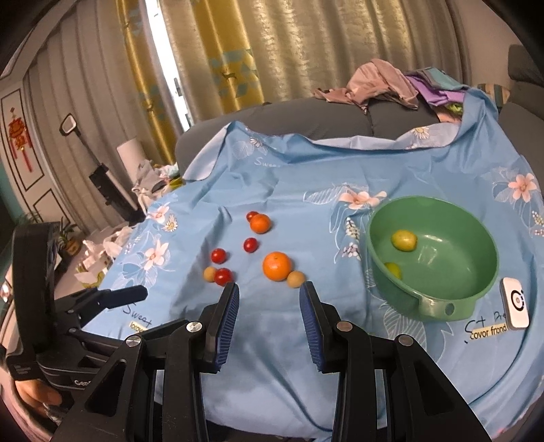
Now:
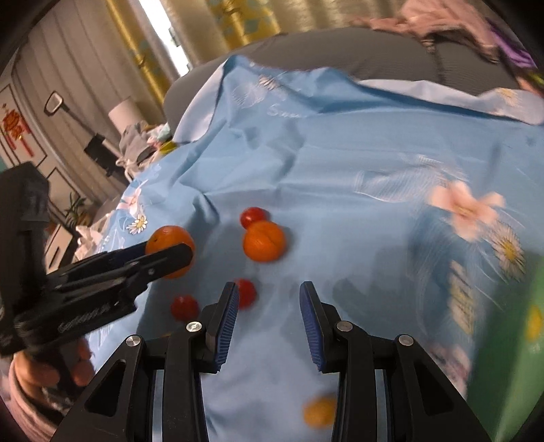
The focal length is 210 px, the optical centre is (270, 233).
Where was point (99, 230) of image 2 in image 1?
[113, 241]
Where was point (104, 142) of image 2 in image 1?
[108, 172]
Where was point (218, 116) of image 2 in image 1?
[220, 163]
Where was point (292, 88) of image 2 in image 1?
[271, 147]
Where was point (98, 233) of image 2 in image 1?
[112, 243]
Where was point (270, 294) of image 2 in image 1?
[264, 245]
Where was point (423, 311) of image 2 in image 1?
[338, 243]
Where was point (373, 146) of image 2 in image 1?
[317, 181]
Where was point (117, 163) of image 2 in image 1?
[133, 190]
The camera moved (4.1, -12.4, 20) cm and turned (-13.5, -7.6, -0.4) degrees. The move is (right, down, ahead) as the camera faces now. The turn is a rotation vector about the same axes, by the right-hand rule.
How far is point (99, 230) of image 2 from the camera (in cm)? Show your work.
Match in image 1: (113, 241)
Lens distortion: too large to triangulate
Estimated depth ~ 55.0 cm
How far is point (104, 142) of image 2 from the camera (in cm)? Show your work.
Match in image 1: (108, 172)
Lens distortion: too large to triangulate
Estimated depth ~ 88.1 cm
